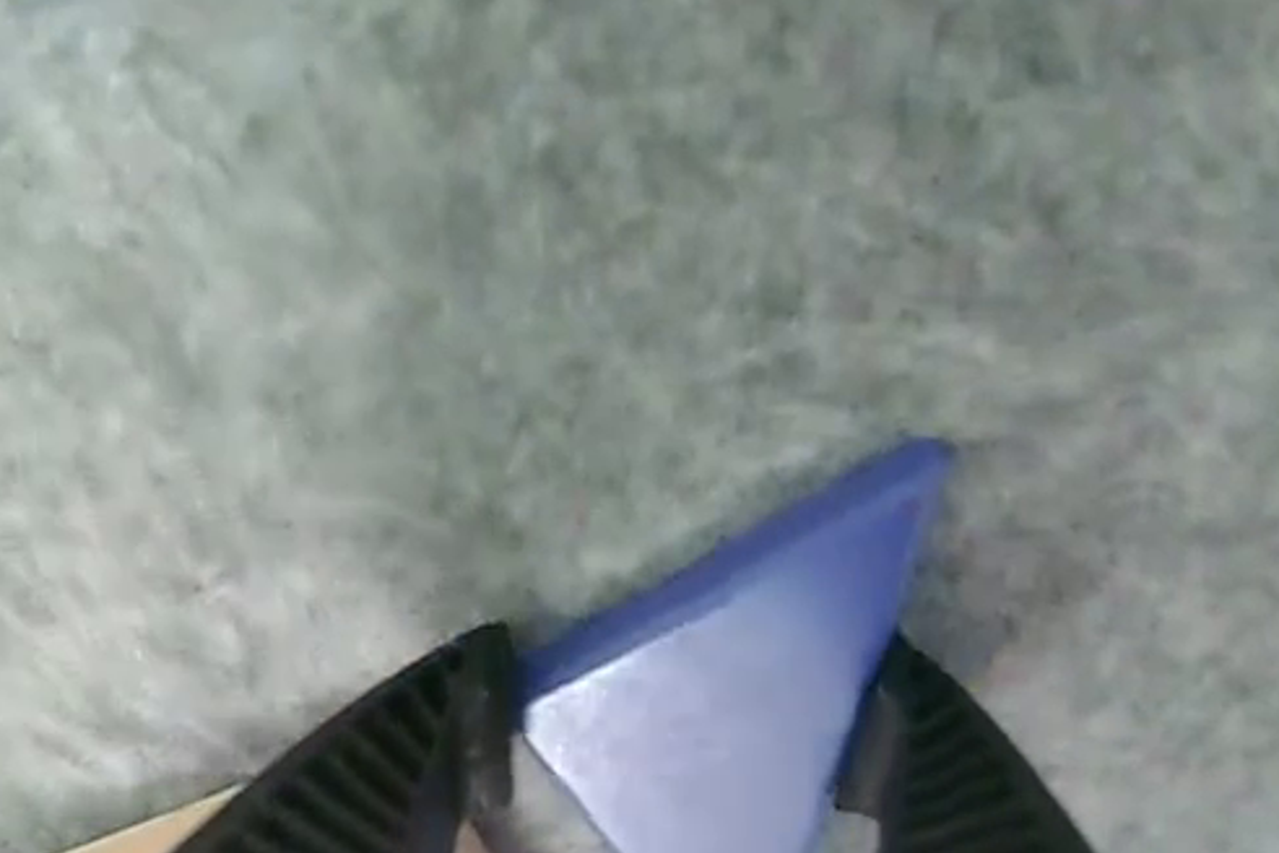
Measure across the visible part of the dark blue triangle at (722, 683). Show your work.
Physical span ≈ 3.2 cm
Endpoints: (568, 627), (854, 731)
Span in the image = √((854 - 568)² + (731 - 627)²) = 304 px
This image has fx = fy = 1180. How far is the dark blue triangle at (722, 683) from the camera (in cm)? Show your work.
Distance from the camera = focal length × physical span / span in the image = 1180 × 3.2 / 304 = 12.4 cm
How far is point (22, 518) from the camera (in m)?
0.129
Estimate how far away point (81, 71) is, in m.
0.107
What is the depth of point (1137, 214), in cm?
10.6
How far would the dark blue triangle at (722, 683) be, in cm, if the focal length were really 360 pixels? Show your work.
Distance from the camera = focal length × physical span / span in the image = 360 × 3.2 / 304 = 3.8 cm
